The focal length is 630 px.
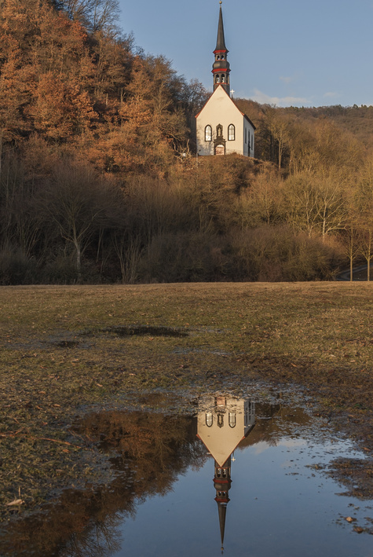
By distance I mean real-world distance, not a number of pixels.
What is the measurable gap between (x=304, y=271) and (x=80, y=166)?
18668mm

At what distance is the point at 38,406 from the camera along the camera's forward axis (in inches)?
279

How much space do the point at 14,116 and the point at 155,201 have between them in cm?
2006

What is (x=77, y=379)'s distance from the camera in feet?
27.9

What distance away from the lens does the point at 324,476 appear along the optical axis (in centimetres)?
543

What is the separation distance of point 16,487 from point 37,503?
35cm

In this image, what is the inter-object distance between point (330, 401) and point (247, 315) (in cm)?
880

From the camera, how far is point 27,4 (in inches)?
2938

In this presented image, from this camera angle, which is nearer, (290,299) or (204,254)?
(290,299)

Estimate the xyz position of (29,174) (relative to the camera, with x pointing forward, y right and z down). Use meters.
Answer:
(51.78, -13.23, -8.73)

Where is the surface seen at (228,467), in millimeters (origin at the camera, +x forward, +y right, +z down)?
(5820, 376, 1693)

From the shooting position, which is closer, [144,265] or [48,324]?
[48,324]

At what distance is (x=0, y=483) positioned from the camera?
4937 millimetres

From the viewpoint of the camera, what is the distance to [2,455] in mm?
5529

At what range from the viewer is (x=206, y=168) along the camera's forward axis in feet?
201

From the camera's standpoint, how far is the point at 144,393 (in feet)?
26.0

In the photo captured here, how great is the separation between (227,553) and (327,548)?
643 mm

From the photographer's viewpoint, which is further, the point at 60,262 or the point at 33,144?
the point at 33,144

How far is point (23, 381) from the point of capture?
8247 mm

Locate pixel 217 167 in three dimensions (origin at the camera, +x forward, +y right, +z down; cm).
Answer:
(6208, 305, -1104)

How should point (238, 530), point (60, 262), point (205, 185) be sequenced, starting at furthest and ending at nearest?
point (205, 185), point (60, 262), point (238, 530)

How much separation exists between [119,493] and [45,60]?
71.8 metres

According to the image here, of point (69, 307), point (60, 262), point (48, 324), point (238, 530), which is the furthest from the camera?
point (60, 262)
